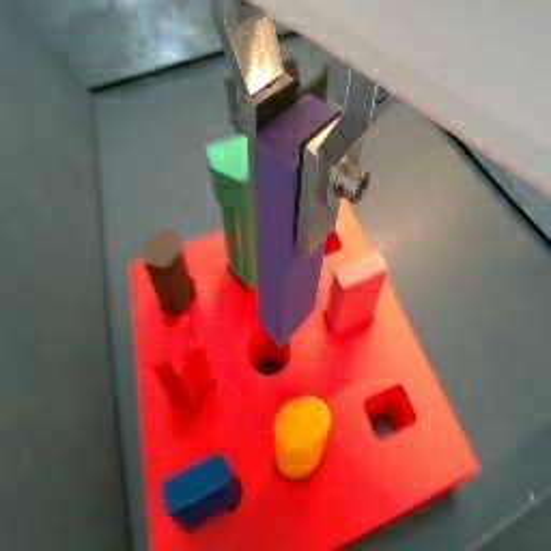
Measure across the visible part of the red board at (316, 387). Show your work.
Physical size ≈ 23.6 cm
Edge pixels: (141, 399), (435, 380)
Apparent size = √((435 - 141)² + (399 - 380)²) = 295 px
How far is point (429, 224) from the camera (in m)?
0.41
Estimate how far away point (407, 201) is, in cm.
43.4
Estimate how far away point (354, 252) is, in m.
0.33
